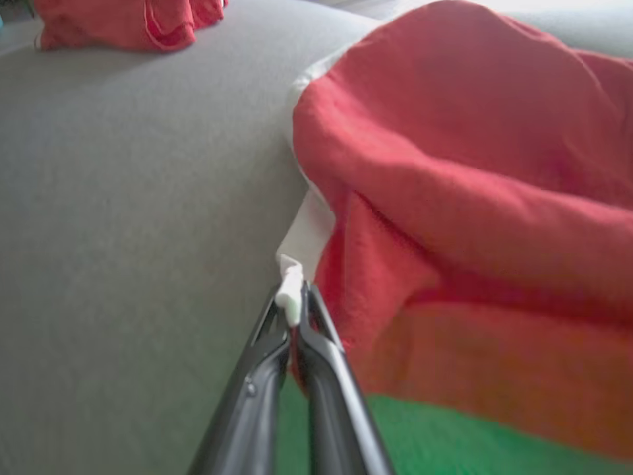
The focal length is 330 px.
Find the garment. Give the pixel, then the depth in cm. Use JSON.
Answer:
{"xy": [492, 198], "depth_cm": 11.9}

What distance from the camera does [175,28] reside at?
0.27 m

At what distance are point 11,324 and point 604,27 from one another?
78.5cm

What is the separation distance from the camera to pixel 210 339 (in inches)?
4.57

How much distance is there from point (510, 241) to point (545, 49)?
11.4 centimetres

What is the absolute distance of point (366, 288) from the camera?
108 mm

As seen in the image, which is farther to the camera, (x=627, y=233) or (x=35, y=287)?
(x=35, y=287)

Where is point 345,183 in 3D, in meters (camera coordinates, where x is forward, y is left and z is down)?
(0.132, -0.011, -0.021)

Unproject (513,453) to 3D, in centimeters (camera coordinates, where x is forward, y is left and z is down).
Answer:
(9.7, -6.0, 6.6)

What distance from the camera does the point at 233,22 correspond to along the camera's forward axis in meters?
0.34

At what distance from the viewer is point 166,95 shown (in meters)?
0.22

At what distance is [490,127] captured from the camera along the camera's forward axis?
0.571 feet

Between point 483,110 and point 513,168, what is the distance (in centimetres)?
3.4

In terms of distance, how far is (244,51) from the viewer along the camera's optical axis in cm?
28.1

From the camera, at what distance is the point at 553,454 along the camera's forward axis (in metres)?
0.10

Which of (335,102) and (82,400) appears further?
(335,102)

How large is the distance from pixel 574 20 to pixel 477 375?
0.67m

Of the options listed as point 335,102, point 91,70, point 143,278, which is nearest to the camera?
point 143,278
